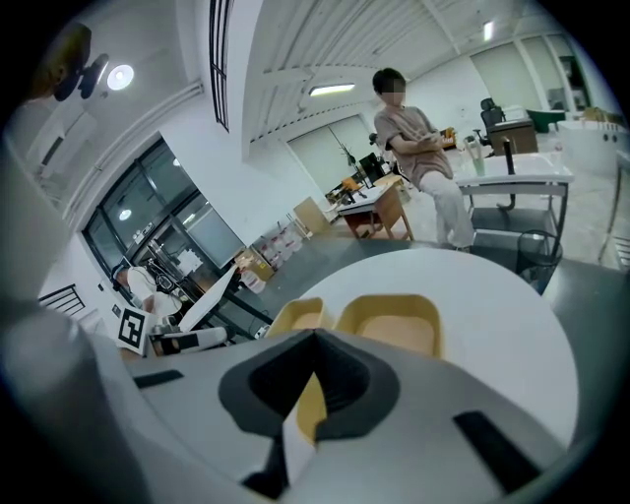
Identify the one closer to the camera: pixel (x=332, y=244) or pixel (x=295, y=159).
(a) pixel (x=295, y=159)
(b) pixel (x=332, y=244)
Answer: b
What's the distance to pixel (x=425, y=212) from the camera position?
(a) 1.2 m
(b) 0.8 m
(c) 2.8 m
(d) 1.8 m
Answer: d
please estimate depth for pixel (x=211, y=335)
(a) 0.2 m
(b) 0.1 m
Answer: a
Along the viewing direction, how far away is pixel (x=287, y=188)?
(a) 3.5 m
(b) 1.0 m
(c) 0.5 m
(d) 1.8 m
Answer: a
